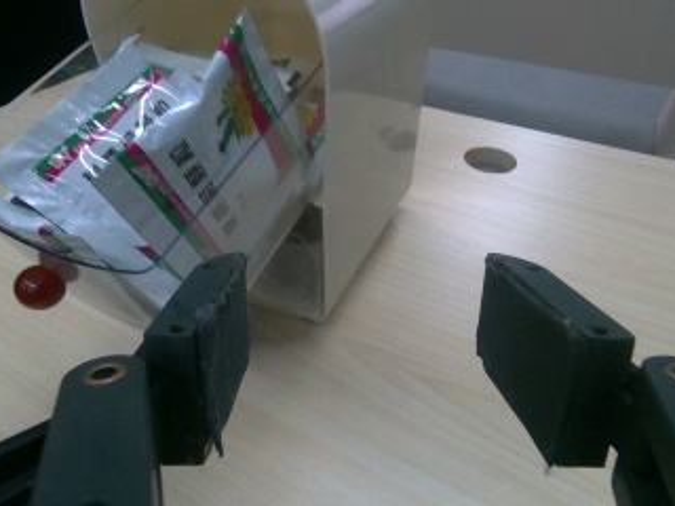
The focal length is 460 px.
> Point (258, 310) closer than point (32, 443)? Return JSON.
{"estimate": false}
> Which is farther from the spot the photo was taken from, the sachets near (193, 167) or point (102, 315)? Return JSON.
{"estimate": "point (102, 315)"}
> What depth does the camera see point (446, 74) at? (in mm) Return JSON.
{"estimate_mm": 2101}
